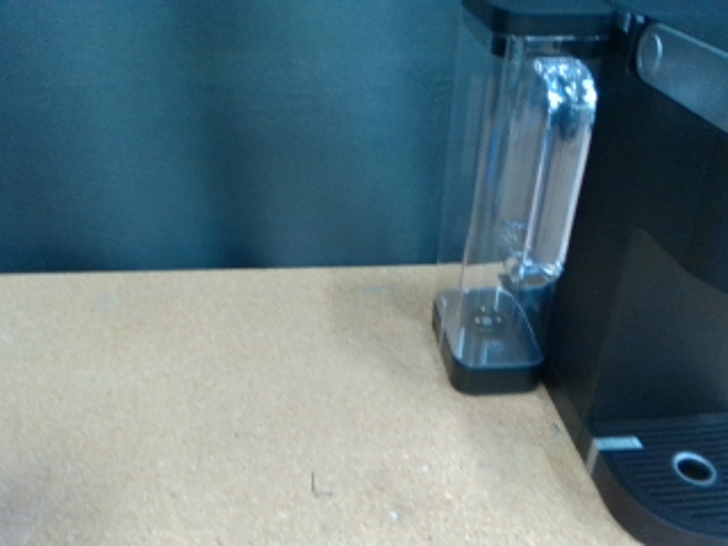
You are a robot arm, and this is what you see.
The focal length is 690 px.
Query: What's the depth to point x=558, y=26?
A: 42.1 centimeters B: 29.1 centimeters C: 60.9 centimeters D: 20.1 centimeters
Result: A
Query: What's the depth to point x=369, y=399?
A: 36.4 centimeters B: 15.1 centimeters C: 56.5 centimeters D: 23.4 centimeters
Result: C
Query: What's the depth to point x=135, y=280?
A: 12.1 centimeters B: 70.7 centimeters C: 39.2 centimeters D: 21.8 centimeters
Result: B
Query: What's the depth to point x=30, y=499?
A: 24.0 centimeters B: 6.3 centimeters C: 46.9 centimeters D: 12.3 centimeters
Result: C
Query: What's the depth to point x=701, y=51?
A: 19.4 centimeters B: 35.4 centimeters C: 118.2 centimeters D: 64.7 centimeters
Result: B
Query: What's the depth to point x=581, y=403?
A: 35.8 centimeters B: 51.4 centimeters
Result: B
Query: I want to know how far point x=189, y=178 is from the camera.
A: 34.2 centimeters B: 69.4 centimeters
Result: B
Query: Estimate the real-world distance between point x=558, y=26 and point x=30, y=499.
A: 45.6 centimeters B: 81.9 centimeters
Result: A
